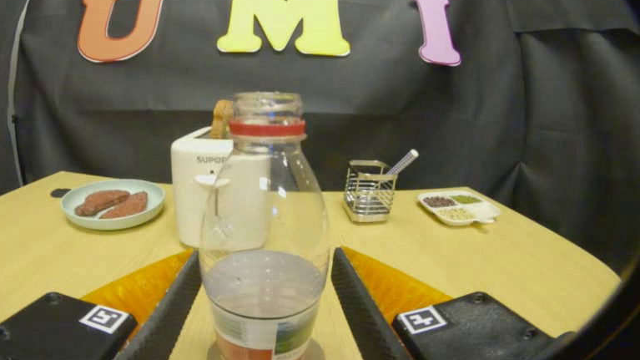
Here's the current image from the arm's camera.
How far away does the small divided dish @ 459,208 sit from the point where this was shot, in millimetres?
501

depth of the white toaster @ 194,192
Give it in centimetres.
31.1

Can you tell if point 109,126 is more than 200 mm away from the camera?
Yes.

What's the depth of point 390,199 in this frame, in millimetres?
466

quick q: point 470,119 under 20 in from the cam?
No.

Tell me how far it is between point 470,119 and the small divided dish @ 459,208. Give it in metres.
0.417

